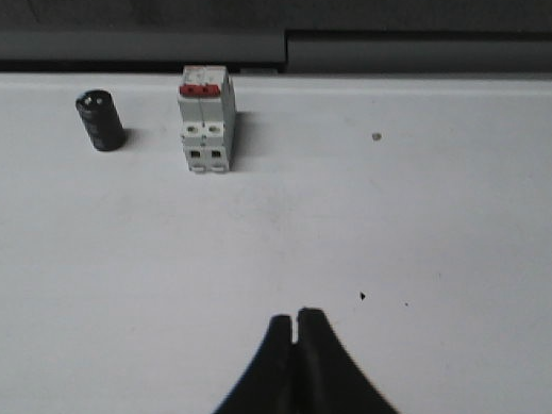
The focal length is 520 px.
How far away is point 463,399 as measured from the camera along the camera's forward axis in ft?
1.049

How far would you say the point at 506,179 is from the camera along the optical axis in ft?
1.443

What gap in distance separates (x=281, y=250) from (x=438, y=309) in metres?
0.122

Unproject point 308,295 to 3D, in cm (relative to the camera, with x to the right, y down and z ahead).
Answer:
(2.4, 6.3, 37.3)

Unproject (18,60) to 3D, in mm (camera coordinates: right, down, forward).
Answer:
(-267, -152, 558)

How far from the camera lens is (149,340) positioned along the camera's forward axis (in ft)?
1.164

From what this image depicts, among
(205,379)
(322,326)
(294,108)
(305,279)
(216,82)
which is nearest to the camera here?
(322,326)

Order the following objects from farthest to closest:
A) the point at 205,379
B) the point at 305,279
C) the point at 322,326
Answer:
1. the point at 305,279
2. the point at 205,379
3. the point at 322,326

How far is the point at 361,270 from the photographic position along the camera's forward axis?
0.384m

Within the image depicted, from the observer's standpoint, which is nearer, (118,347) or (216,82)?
(118,347)

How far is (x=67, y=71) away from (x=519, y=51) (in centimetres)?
46.2

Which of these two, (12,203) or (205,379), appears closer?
(205,379)

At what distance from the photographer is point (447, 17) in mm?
468

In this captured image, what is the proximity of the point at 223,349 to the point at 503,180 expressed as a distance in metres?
0.271

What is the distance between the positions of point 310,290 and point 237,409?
0.303 metres

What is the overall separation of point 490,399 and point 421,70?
34.0 cm

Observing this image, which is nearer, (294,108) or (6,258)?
(6,258)

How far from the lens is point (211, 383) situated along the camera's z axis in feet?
1.093

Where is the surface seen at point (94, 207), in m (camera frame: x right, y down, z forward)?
(-0.149, 0.000, 0.436)

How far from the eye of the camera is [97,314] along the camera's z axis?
1.212 feet

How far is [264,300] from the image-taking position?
37.2 centimetres

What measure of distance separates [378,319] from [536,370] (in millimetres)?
103

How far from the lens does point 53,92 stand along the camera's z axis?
0.538 metres
